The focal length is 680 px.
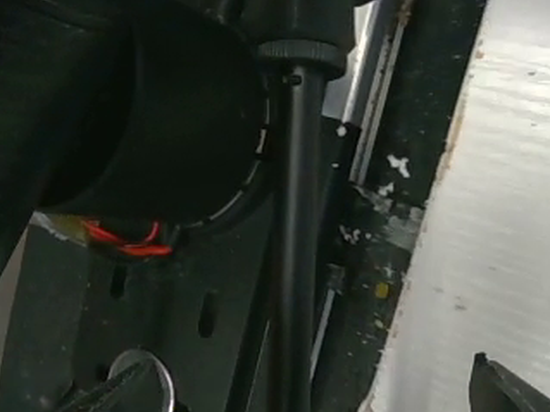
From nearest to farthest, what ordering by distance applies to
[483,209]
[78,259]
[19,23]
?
[19,23] → [483,209] → [78,259]

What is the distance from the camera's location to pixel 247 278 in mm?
209

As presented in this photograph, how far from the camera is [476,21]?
190 millimetres

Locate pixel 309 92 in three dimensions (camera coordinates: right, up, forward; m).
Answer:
(0.008, 0.025, 0.155)

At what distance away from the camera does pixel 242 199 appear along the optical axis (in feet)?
0.666

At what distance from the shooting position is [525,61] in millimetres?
174

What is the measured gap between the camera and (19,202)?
0.410 feet

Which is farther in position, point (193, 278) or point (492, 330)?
point (193, 278)

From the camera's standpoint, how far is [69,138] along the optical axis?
5.07 inches

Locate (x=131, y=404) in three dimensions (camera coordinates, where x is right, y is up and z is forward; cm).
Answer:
(-2.7, -3.7, 12.6)

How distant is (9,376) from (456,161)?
7.72 inches

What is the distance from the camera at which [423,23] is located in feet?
0.666

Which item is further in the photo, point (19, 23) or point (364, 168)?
point (364, 168)

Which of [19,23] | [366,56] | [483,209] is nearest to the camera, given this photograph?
[19,23]

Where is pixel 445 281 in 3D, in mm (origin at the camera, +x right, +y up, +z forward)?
(46, -21, 180)

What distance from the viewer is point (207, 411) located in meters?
0.214

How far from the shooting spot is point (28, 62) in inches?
4.28

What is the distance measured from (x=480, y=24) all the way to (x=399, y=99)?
0.033m

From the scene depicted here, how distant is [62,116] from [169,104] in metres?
0.044

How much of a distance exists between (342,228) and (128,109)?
0.086m

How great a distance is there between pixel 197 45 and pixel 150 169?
3.2 cm

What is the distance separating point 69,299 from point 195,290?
0.063m

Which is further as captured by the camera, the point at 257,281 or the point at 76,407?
the point at 257,281
